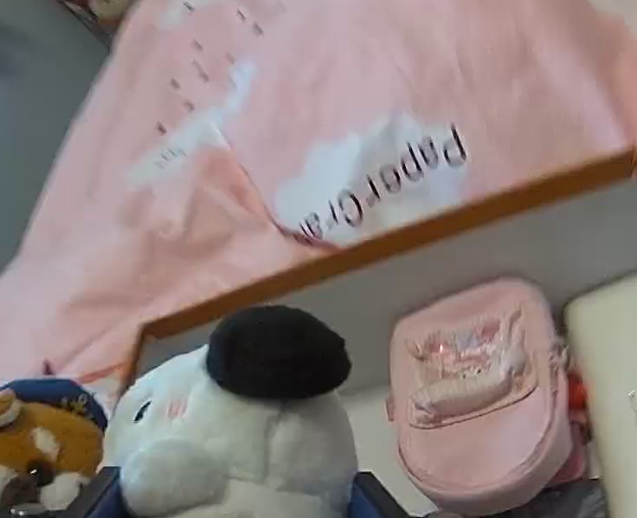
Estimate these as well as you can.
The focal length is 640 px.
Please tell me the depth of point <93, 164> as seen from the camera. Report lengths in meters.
Depth: 0.790 m.
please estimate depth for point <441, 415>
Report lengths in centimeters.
I'd estimate 29.7 cm.
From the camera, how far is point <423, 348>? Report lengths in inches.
12.8 in from the camera.
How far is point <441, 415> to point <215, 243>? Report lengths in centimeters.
The distance is about 28.9 cm.
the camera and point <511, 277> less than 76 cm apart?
Yes.
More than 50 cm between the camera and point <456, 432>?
No.
